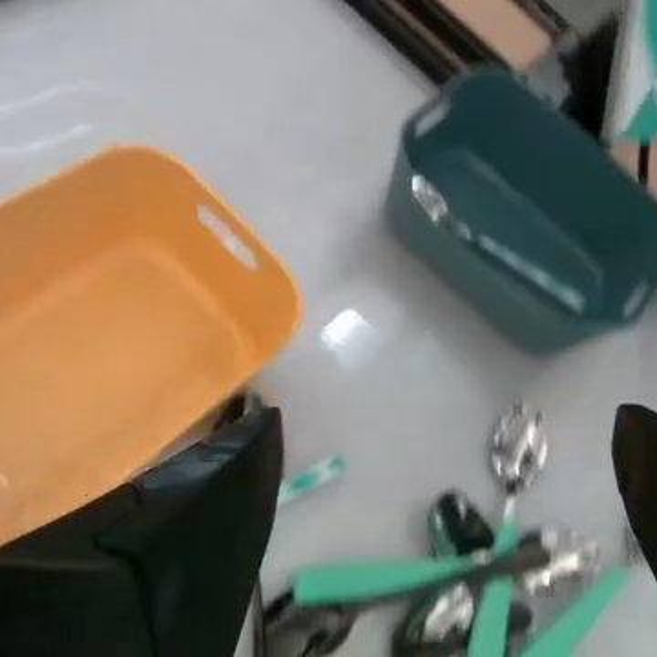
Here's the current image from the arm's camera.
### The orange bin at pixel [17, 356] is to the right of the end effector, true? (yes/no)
no

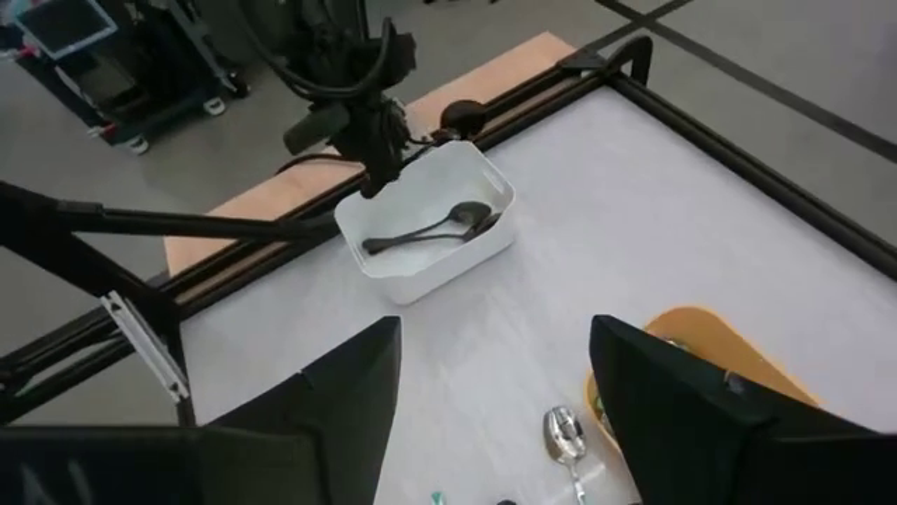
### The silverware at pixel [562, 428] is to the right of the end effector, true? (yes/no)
yes

